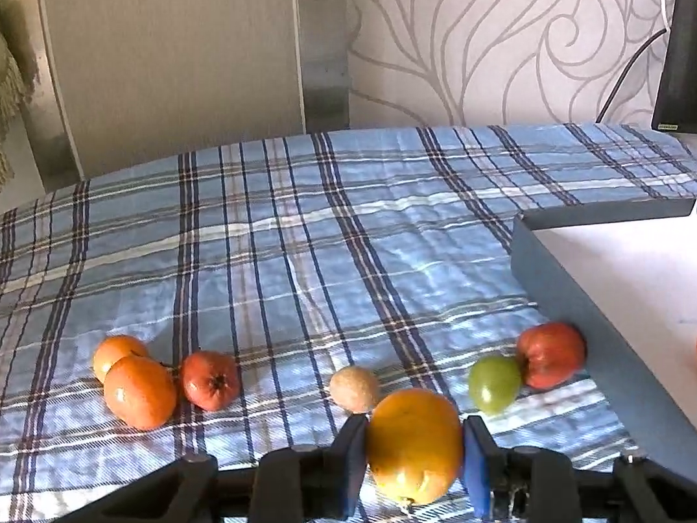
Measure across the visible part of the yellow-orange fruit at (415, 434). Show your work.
Physical span ≈ 3.6 cm
Edges: (415, 388), (415, 505)
Apparent span = 505 - 388 = 117 px
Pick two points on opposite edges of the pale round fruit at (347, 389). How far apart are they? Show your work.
Physical span ≈ 2.5 cm
Edges: (328, 389), (380, 389)
Apparent span = 380 - 328 = 52 px
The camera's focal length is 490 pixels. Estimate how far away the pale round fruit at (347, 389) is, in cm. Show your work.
Depth = focal length * physical span / apparent span = 490 * 2.5 / 52 = 23.6 cm
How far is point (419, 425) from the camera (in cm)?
14.0
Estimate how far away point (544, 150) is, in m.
0.482
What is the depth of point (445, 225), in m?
0.367
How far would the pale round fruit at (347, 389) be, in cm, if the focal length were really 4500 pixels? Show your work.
Depth = focal length * physical span / apparent span = 4500 * 2.5 / 52 = 216.3 cm
